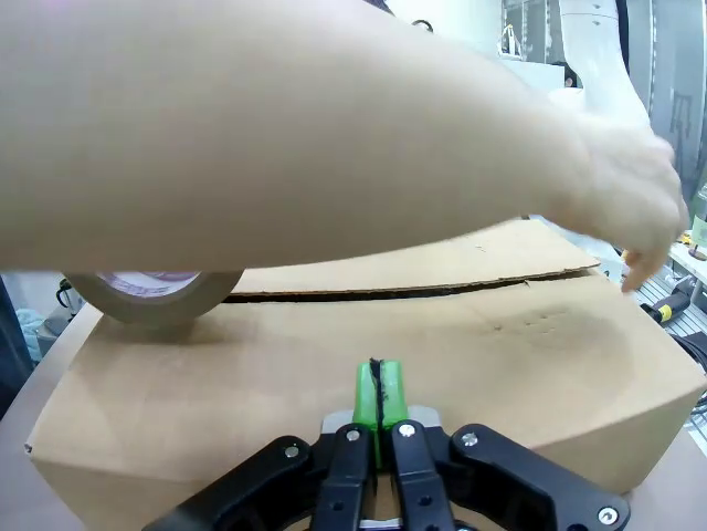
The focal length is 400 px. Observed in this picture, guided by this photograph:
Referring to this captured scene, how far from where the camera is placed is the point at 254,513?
0.291 ft

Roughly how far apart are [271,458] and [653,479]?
28.3 centimetres

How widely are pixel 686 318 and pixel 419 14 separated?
4989mm

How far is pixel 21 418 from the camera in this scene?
0.244m

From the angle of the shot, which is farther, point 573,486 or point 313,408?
point 313,408

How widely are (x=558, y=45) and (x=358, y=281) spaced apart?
15.445 ft

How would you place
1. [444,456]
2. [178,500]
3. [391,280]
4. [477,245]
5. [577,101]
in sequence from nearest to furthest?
[444,456], [178,500], [391,280], [477,245], [577,101]

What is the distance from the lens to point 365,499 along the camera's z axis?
87mm

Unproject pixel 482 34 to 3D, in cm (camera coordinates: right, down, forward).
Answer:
(175.5, -314.4, 450.1)

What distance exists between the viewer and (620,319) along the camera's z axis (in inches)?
8.22

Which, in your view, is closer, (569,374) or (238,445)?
(238,445)

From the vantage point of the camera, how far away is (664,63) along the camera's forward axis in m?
2.226

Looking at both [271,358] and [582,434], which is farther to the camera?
[271,358]

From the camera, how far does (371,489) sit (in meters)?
0.099

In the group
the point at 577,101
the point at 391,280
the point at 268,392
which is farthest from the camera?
the point at 577,101

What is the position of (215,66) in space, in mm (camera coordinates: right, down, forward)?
(-29, -44, 76)

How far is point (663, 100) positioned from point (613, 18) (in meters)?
3.084

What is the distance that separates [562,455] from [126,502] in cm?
19.1

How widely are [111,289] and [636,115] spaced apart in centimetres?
69.0

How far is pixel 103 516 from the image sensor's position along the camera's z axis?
14.0 centimetres

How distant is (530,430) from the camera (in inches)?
5.67

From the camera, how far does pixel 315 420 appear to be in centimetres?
15.3

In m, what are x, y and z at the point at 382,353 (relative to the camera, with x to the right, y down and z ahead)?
(0.015, 0.040, 0.191)
